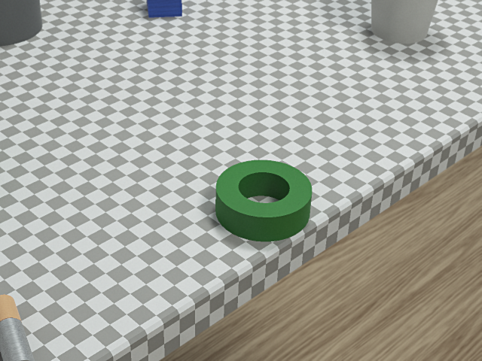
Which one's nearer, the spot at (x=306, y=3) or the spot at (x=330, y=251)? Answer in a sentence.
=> The spot at (x=306, y=3) is closer to the camera.
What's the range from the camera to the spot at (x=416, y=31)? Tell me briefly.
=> Roughly 72.6 centimetres from the viewpoint.
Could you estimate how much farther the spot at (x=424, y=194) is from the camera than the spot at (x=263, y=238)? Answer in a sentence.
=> I'd say 145.2 centimetres.
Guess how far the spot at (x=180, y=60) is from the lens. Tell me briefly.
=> About 69.5 centimetres from the camera.
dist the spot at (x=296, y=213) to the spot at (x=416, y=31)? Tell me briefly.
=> ~28.7 centimetres
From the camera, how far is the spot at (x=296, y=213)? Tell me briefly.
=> Maybe 50.9 centimetres.
